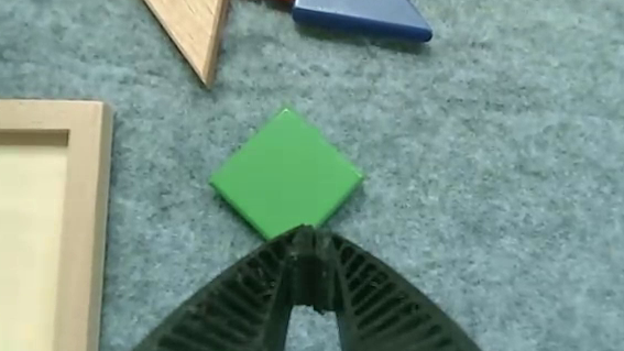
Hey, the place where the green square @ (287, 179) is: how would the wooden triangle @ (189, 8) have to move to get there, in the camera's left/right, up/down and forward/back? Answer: right: 3.3 centimeters, down: 5.6 centimeters and back: 0.9 centimeters
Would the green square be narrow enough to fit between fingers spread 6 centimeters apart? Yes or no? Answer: yes
